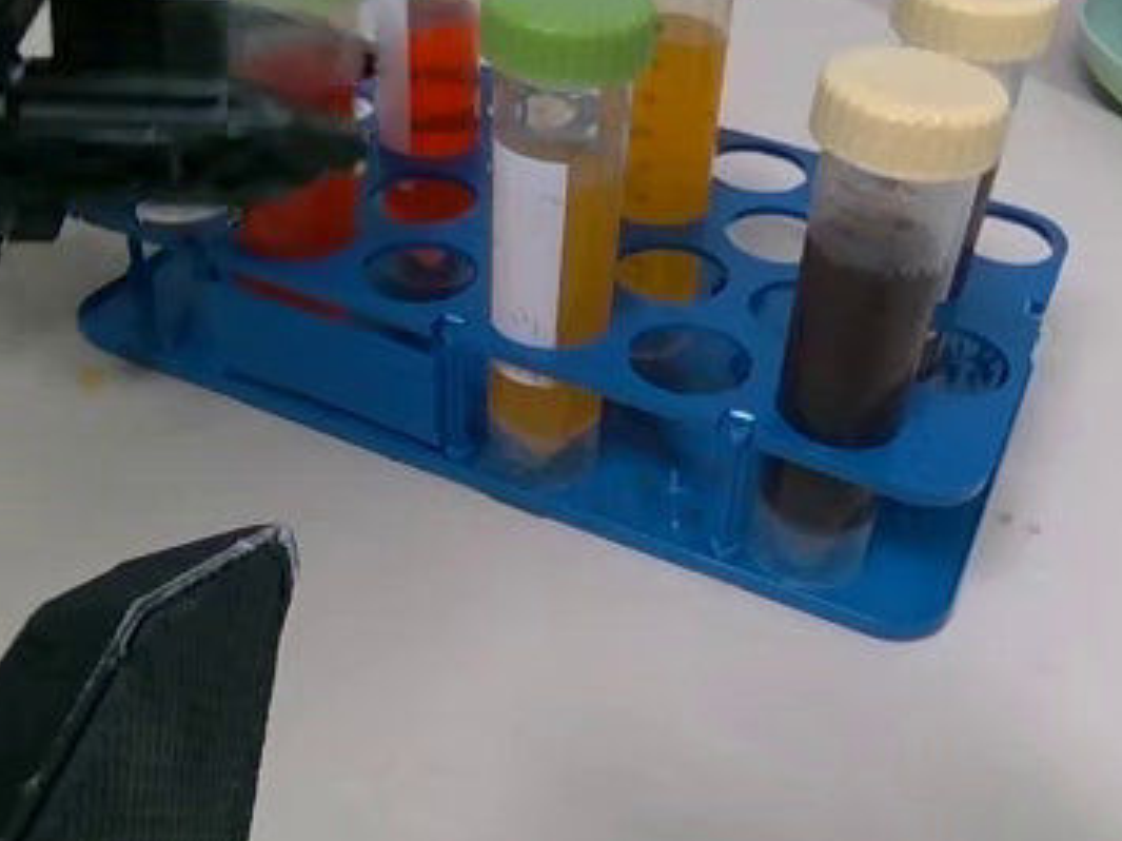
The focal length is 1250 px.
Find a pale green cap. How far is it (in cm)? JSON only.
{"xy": [564, 26], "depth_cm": 23.4}
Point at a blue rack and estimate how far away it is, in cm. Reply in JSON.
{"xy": [368, 343], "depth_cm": 30.8}
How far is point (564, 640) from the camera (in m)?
0.278
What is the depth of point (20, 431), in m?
0.311
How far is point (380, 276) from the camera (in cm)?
30.6
